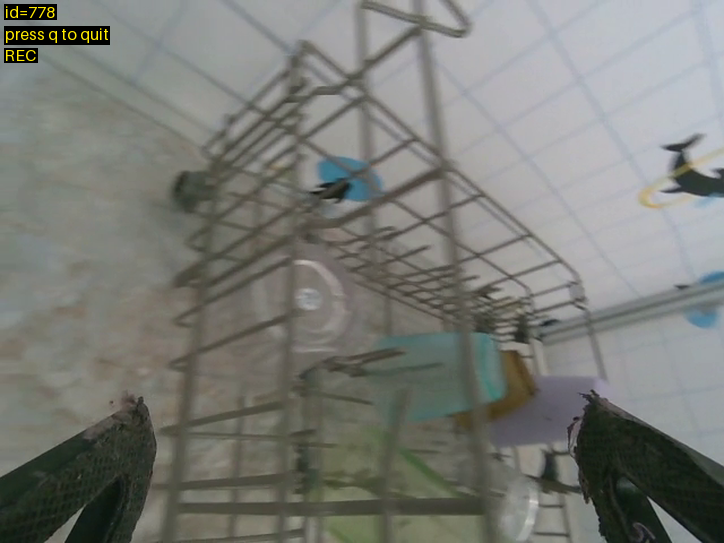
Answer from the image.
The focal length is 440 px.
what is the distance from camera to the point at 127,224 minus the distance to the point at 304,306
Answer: The depth of the point at 127,224 exceeds that of the point at 304,306 by 3.1 inches.
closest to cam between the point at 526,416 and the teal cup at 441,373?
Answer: Comparing how far the point at 526,416 and the teal cup at 441,373 are from the camera, the nearer is the teal cup at 441,373.
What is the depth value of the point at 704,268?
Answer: In this image, the depth of the point at 704,268 is roughly 29.0 inches.
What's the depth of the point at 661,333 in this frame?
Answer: Seen from the camera, the point at 661,333 lies at a depth of 32.0 inches.
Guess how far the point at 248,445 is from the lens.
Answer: In this image, the depth of the point at 248,445 is roughly 13.2 inches.
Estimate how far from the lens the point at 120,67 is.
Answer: The distance from the camera to the point at 120,67 comes out to 14.9 inches.
